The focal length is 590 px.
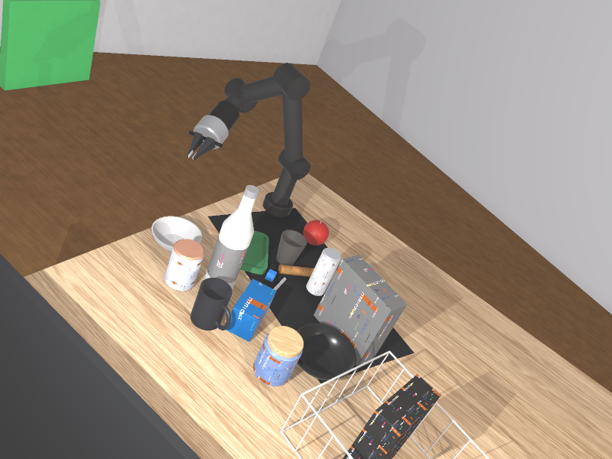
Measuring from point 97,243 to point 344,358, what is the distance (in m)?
1.562

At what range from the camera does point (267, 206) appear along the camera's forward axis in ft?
5.900

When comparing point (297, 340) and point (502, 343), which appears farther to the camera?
point (502, 343)

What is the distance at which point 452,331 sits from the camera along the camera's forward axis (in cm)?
166.7

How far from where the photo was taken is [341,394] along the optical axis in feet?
4.248

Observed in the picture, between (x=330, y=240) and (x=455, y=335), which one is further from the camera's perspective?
(x=330, y=240)

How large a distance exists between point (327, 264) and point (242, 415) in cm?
45.9

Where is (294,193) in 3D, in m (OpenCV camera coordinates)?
(-0.037, -0.118, 1.950)

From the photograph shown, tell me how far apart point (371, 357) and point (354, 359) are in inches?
3.45

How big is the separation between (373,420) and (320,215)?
0.927 m

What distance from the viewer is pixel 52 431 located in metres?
1.239

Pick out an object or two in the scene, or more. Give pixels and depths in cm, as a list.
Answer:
- box (250, 310): 134.5 cm
- bottle (233, 240): 135.7 cm
- bowl (174, 231): 157.3 cm
- can (184, 265): 136.7 cm

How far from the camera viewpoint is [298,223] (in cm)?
181.9

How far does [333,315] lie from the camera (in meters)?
1.461

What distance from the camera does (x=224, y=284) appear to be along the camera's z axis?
135.7 centimetres

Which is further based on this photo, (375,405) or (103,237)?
(103,237)

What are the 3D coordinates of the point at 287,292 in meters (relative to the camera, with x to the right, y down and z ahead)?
(-0.049, 0.166, 1.550)

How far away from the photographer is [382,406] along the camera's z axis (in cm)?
106.7
